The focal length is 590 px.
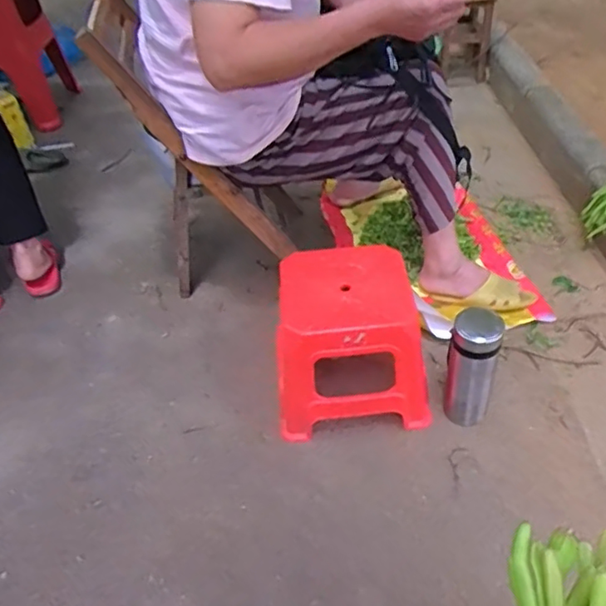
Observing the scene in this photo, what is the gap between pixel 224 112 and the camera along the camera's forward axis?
3.509 ft

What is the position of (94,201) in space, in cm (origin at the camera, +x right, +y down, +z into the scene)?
(-59.0, -28.4, 175.6)

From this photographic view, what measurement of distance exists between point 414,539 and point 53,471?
0.659 m

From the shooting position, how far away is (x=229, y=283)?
1.437m

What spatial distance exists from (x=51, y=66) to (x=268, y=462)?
203.2 centimetres

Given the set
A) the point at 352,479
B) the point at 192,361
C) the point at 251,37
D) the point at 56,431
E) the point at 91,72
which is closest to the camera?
the point at 251,37

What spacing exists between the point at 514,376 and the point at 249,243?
2.351ft

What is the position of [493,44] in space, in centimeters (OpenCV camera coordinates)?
(66.0, -89.0, 206.3)

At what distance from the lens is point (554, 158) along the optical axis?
1561 mm

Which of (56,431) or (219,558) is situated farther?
(56,431)

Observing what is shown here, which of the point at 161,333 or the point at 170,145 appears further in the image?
the point at 161,333

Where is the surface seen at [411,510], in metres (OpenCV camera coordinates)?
(0.181, 0.347, 0.946)

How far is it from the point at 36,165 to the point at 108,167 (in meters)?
0.283

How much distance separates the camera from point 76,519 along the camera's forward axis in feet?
3.326

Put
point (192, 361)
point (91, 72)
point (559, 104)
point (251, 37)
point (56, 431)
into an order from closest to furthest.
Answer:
point (251, 37) < point (56, 431) < point (192, 361) < point (559, 104) < point (91, 72)

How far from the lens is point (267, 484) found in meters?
0.995

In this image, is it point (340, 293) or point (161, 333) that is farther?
point (161, 333)

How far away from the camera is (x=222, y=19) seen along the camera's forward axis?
33.63 inches

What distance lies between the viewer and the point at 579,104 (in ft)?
5.866

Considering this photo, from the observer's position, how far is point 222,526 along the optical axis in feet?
3.138

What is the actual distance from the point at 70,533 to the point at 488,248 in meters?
1.082

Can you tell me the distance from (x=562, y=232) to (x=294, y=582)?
1079mm

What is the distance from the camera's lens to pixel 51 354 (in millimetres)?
1307
